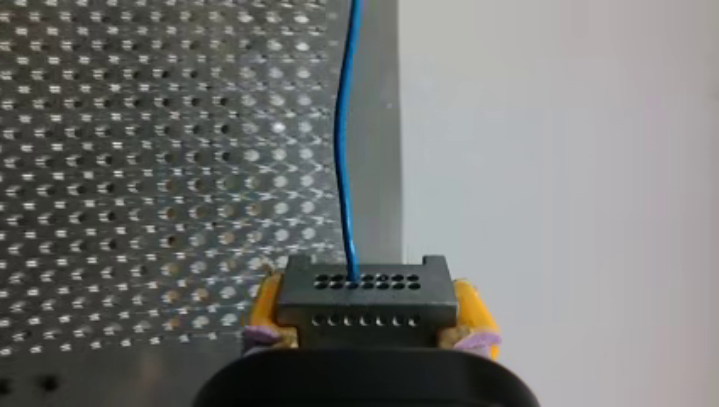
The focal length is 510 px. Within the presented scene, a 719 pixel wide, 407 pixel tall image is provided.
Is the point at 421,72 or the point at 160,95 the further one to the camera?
the point at 421,72

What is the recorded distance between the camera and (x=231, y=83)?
372mm

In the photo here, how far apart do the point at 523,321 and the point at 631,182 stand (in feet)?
0.475

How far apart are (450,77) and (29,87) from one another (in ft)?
0.992

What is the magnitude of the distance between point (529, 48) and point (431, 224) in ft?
0.523

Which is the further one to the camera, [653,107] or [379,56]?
[653,107]

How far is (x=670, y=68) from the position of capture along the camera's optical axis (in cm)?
42.1

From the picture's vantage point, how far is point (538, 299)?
1.358 feet

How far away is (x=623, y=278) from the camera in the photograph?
1.384ft

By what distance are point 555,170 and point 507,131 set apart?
5.0 centimetres

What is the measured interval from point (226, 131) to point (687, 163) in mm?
374

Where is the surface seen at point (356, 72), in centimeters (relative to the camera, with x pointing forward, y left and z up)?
(38.4, 0.3, 11.0)

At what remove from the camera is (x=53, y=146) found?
14.09 inches

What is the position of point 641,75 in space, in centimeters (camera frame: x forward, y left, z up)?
(41.8, -22.8, 11.6)

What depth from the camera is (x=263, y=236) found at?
376 millimetres

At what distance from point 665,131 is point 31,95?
1.588 ft

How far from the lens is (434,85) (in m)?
0.395

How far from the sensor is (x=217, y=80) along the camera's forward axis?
37.0cm

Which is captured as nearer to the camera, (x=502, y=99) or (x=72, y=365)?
(x=72, y=365)

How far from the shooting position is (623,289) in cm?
42.2

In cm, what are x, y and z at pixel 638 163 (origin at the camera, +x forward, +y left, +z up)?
(42.0, -22.7, 4.4)
